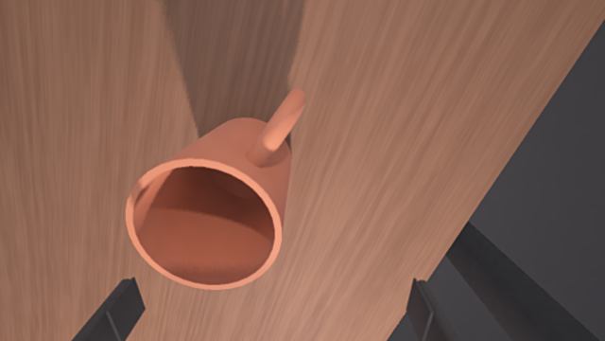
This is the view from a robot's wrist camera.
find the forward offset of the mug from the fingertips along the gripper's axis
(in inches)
3.3 in
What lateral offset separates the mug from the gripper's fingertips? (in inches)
left: 2.0 in
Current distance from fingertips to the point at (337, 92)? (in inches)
5.3 in
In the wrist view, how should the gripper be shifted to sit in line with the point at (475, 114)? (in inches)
right: 5.4 in, up: 1.9 in
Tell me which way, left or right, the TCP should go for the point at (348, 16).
right
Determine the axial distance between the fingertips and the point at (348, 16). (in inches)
4.6 in
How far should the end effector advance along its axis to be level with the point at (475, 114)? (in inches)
4.5 in
